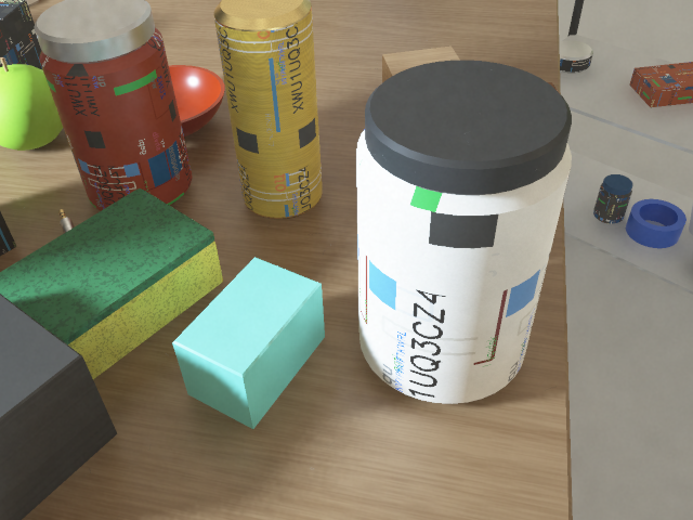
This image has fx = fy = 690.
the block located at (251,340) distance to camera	12.3 inches
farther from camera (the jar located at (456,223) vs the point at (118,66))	The point at (118,66)
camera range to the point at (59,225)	17.4 inches
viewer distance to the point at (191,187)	18.5 inches
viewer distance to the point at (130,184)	16.6 inches
